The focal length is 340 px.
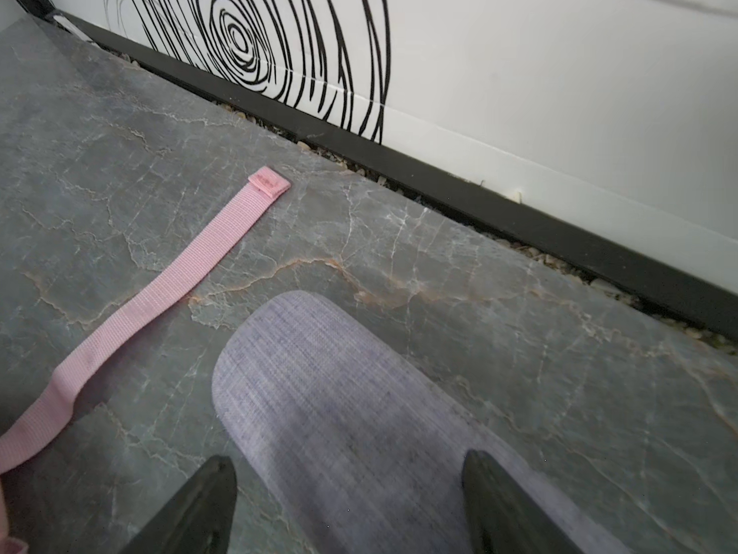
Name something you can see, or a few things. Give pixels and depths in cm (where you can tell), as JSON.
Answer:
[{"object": "pink strap", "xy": [168, 286], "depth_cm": 18.8}, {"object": "pale lilac-grey fabric pouch", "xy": [345, 385]}]

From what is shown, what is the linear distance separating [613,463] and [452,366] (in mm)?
64

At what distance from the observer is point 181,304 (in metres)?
0.182

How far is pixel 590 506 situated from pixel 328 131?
24.9 centimetres

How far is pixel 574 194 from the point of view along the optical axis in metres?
0.184

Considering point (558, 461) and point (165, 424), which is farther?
point (165, 424)

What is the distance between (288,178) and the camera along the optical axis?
0.701 feet

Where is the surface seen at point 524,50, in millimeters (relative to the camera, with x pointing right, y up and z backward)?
(67, 93, -152)

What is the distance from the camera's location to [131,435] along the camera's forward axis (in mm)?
154

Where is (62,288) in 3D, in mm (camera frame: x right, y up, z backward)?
(-196, -7, -199)

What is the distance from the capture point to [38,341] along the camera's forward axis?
0.184m

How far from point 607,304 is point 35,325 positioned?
310mm

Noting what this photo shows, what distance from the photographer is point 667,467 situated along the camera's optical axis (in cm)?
12.7

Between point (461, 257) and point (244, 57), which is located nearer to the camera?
point (461, 257)

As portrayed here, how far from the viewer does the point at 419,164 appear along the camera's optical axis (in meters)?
0.228

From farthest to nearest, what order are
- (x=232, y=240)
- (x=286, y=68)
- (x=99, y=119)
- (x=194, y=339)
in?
1. (x=99, y=119)
2. (x=286, y=68)
3. (x=232, y=240)
4. (x=194, y=339)

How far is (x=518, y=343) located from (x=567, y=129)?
0.097 metres

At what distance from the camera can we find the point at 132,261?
201 millimetres
